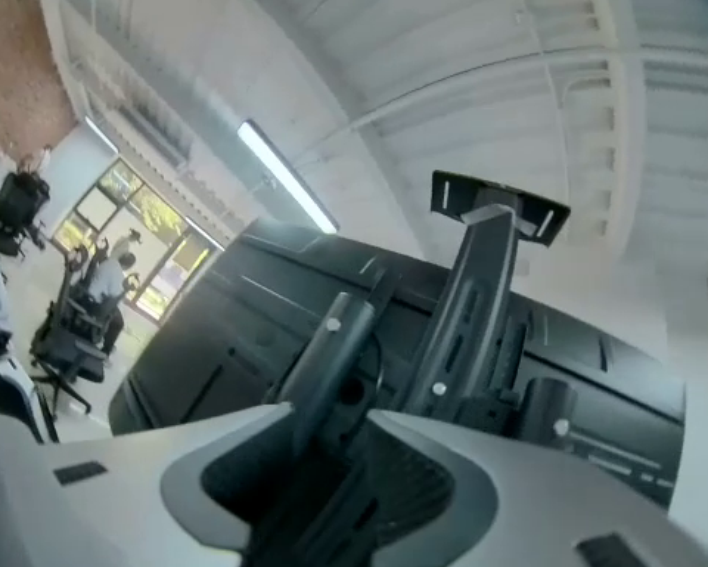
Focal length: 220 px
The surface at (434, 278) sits 0.428 m from the camera.
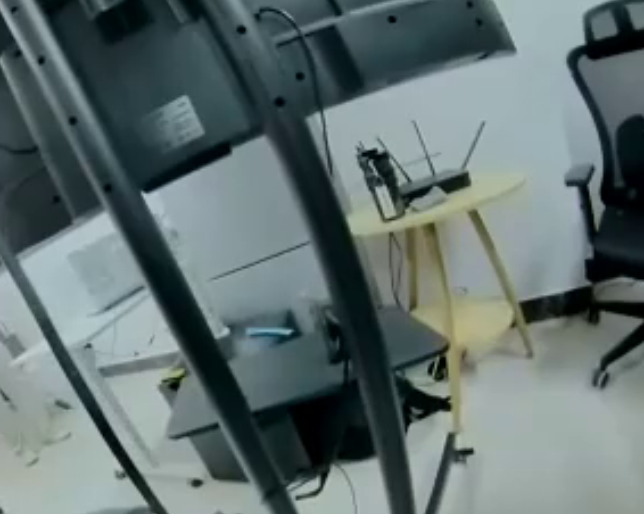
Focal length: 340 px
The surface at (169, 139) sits 0.445 m from the camera.
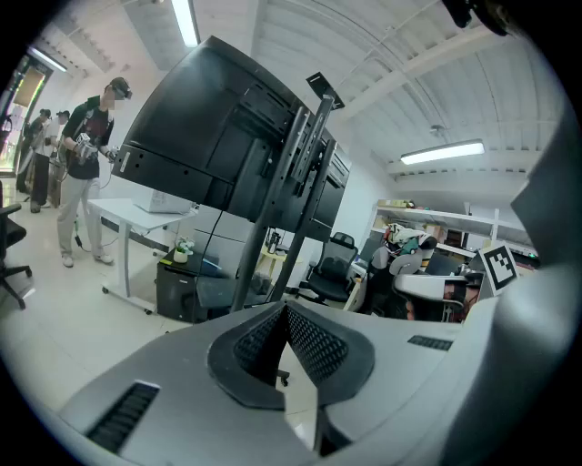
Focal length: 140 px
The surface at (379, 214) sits 2.577 m from the camera.
